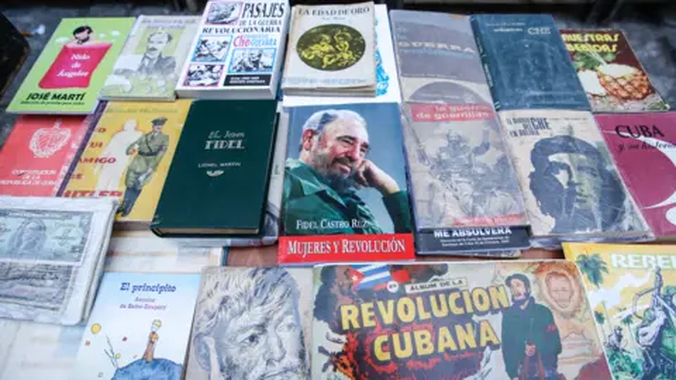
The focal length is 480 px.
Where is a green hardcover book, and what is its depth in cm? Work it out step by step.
Location: (218, 171)
Endpoints: (189, 234), (252, 100)
Size in pixels = √((252 - 189)² + (234 - 100)²) = 148 px
Actual size ≈ 17.5 cm
Distance from the camera = focal length × actual size / size in pixels = 480 × 17.5 / 148 = 56.8 cm
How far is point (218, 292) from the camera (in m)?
0.52
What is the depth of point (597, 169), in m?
0.59
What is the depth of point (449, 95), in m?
0.65
